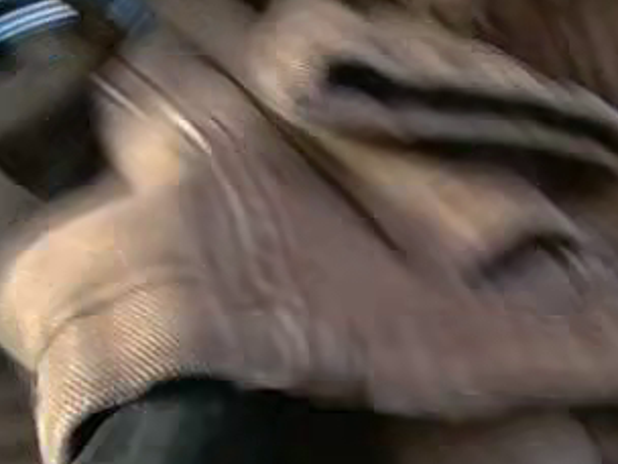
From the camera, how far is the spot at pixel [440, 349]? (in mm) Around 97 millimetres
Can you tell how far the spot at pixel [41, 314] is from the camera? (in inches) Around 3.4 inches
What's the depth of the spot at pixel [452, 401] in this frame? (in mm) Around 95 millimetres
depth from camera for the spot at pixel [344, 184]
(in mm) Around 112 millimetres
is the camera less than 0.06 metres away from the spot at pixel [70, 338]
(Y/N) N
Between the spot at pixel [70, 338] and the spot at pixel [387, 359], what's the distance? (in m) Around 0.033 metres
